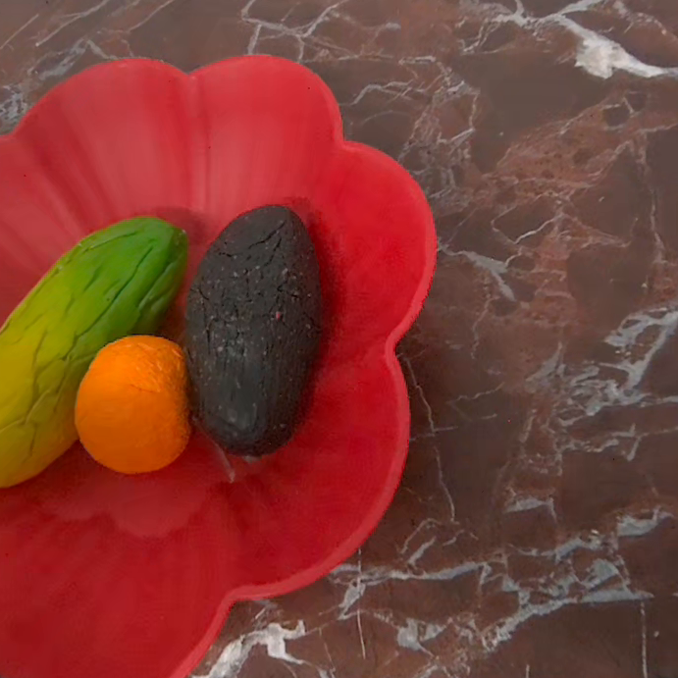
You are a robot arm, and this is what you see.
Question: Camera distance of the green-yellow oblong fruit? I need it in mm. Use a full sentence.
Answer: The green-yellow oblong fruit lies at roughly 269 mm from the camera.

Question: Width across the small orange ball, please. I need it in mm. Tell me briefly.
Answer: The small orange ball measures 41 mm across.

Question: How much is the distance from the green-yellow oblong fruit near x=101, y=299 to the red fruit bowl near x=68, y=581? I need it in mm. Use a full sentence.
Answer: The direct distance between the green-yellow oblong fruit near x=101, y=299 and the red fruit bowl near x=68, y=581 works out to 103 mm.

